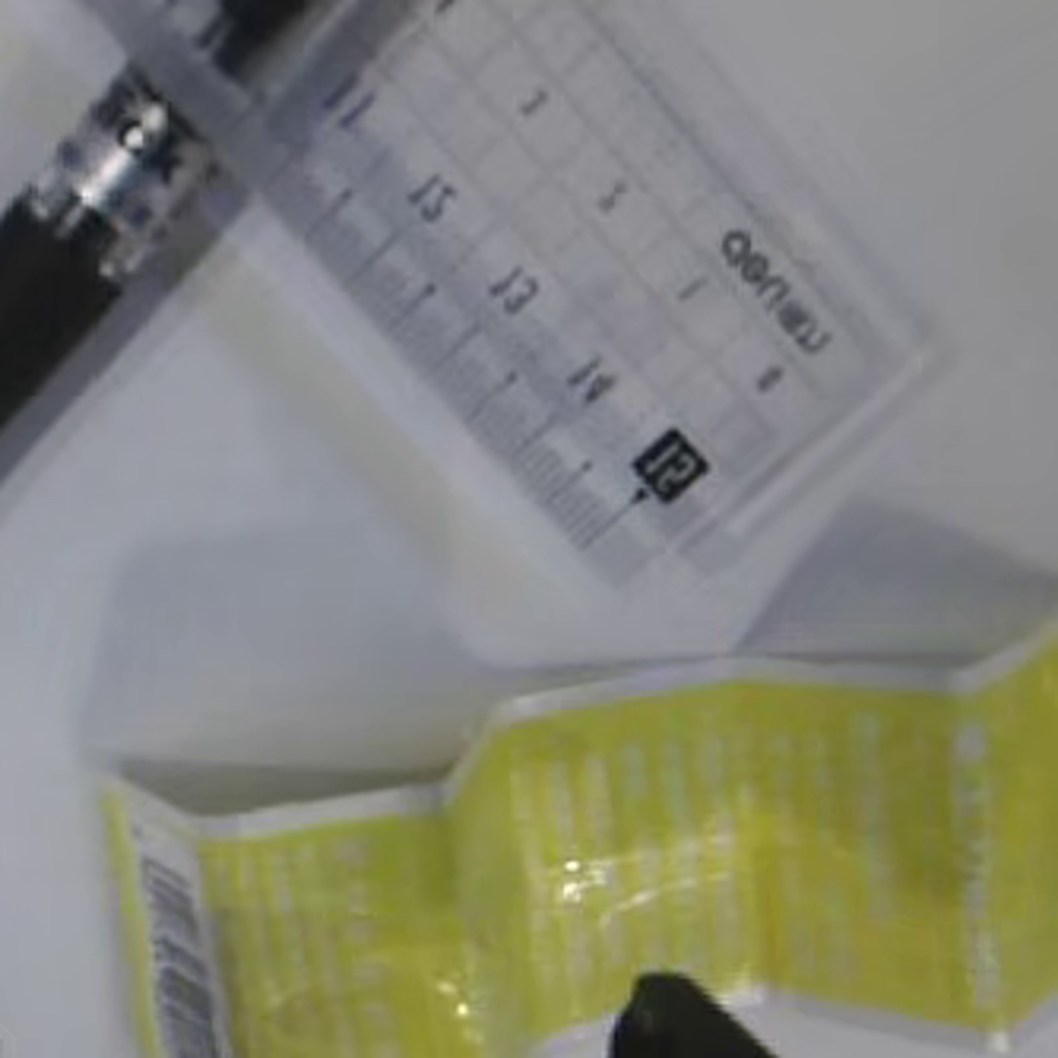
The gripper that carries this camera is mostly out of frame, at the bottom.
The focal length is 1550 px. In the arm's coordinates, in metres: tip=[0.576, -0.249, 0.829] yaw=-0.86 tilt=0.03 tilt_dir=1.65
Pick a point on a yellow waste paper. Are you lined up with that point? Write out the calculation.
Yellow waste paper: at (926, 847)
Where the gripper would land: (290, 921)
Gap right in the image ~ 0.058 m
Gap up in the image ~ 0.003 m
Image right, in the arm's axes = (cos(yaw), sin(yaw)) = (cos(-0.86), sin(-0.86)) = (0.652, -0.758)
Image up, in the arm's axes = (-sin(yaw), cos(yaw)) = (0.758, 0.652)
Move = gap right * image right + gap up * image up = 0.058 * (0.652, -0.758) + 0.003 * (0.758, 0.652) = (0.040, -0.042) m
Goal = tip + move = (0.576, -0.249) + (0.040, -0.042) = (0.616, -0.291) m
Length of the move = sqrt(0.040**2 + (-0.042)**2) = 0.058 m
Lined up (within 0.02 m)? 0.058 >= 0.02, so no
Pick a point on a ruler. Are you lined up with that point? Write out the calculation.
Ruler: at (540, 191)
Where the gripper would land: (290, 921)
Gap right in the image ~ 0.020 m
Gap up in the image ~ 0.060 m
Image right, in the arm's axes = (cos(yaw), sin(yaw)) = (cos(-0.86), sin(-0.86)) = (0.652, -0.758)
Image up, in the arm's axes = (-sin(yaw), cos(yaw)) = (0.758, 0.652)
Move = gap right * image right + gap up * image up = 0.020 * (0.652, -0.758) + 0.060 * (0.758, 0.652) = (0.059, 0.024) m
Goal = tip + move = (0.576, -0.249) + (0.059, 0.024) = (0.635, -0.225) m
Length of the move = sqrt(0.059**2 + 0.024**2) = 0.064 m
Lined up (within 0.02 m)? 0.064 >= 0.02, so no
